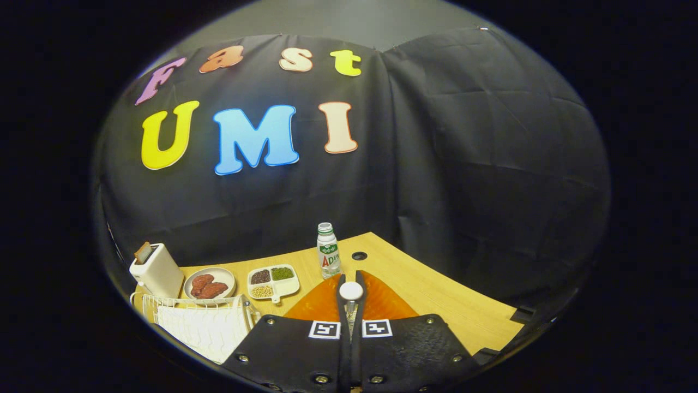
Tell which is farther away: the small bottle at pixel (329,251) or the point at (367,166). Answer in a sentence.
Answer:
The point at (367,166) is the farther one.
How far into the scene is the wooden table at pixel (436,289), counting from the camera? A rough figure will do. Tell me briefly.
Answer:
41 centimetres.
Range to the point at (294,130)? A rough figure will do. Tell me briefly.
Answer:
Estimated at 68 centimetres.
